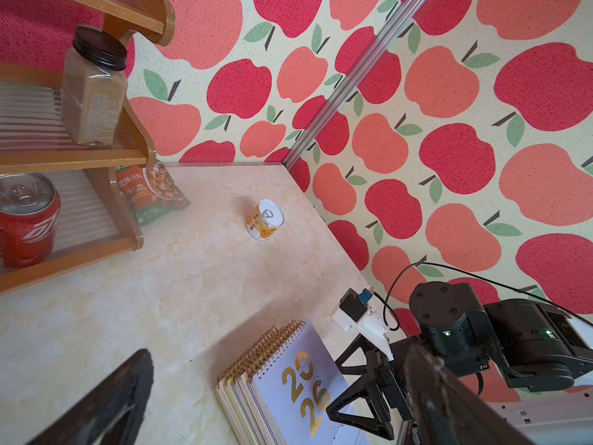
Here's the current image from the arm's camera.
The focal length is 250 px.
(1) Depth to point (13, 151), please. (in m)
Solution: About 0.207 m.
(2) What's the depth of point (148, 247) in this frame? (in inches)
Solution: Around 15.9 in.
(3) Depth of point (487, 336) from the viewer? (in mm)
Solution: It's about 269 mm away.
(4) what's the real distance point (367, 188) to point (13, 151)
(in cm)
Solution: My estimate is 80.2 cm.
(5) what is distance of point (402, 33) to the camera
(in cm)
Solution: I'd estimate 71.9 cm.
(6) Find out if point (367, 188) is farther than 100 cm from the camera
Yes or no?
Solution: No.
